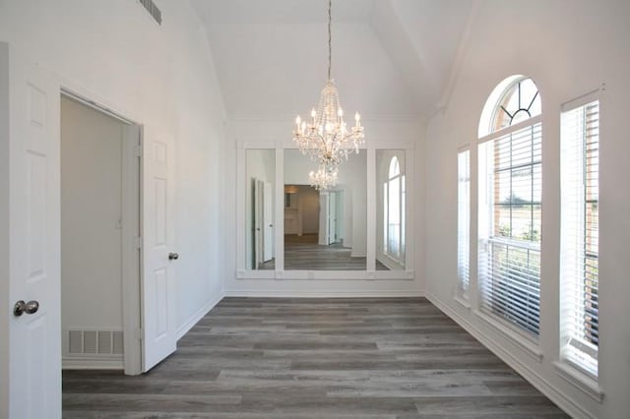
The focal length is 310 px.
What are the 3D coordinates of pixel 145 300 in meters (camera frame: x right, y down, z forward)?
(-1.56, 0.84, 2.89)

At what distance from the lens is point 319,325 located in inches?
161

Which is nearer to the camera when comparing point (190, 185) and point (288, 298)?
point (190, 185)

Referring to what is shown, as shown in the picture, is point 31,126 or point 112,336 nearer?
point 31,126

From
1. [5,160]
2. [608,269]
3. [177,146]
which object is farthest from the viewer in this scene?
[177,146]

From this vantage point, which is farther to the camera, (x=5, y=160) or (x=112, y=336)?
(x=112, y=336)

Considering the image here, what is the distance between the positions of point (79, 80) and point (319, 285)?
14.1 feet

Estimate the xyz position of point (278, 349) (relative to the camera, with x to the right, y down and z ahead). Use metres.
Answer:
(-0.40, 1.50, 3.38)

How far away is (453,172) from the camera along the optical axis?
14.0ft

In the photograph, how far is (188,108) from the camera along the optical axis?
12.8 ft

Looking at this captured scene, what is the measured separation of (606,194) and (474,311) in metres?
2.14

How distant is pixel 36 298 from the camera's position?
1734mm

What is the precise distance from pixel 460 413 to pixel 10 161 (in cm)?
325

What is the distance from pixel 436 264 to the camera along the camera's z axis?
16.1 feet

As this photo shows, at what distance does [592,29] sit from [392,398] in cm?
300

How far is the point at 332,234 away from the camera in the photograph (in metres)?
5.94

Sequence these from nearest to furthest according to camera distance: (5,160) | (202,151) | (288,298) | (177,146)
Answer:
1. (5,160)
2. (177,146)
3. (202,151)
4. (288,298)

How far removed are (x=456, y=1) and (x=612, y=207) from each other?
2666mm

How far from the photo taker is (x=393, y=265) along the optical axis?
5449mm

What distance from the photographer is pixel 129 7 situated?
266 cm

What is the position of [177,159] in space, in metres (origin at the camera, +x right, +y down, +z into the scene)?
(-1.57, -0.57, 3.60)

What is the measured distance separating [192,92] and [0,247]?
117 inches

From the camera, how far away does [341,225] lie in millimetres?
5789
